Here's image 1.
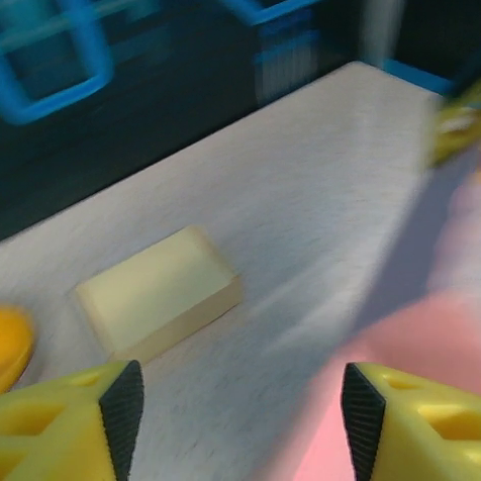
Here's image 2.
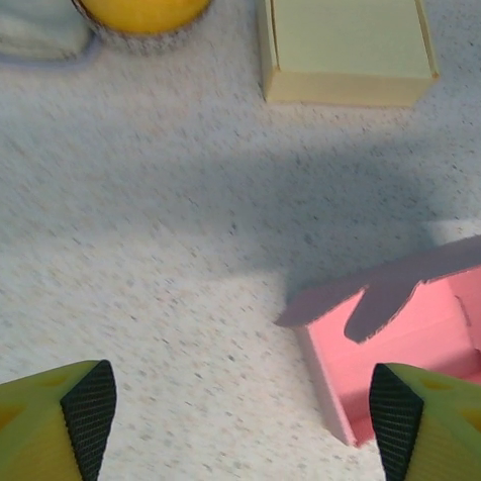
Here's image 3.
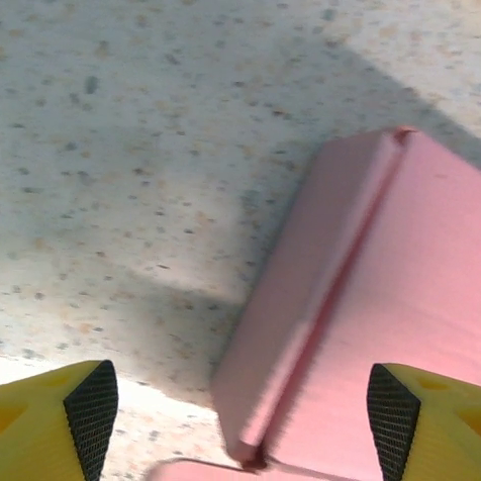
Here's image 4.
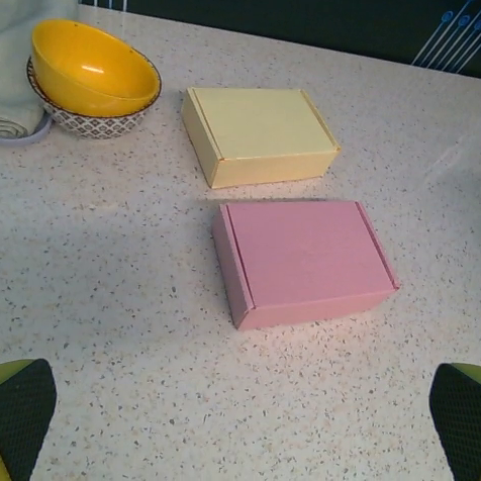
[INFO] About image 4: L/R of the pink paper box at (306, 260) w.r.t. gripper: right
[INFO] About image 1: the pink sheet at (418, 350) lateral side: right
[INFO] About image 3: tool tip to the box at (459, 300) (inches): 3
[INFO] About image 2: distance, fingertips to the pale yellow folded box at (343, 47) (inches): 13
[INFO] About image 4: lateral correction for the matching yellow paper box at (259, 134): right
